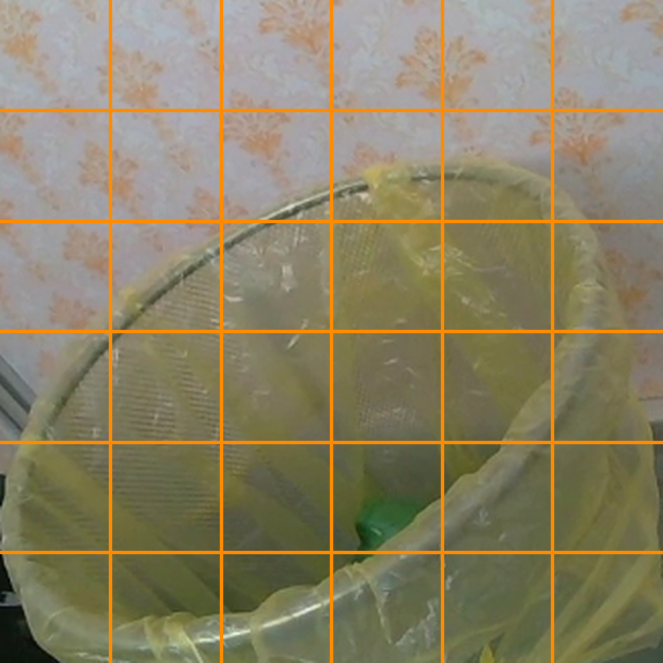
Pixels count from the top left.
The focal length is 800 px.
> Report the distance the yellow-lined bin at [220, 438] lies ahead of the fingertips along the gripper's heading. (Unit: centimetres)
29.8 cm
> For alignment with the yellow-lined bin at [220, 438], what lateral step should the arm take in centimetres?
8.4 cm left
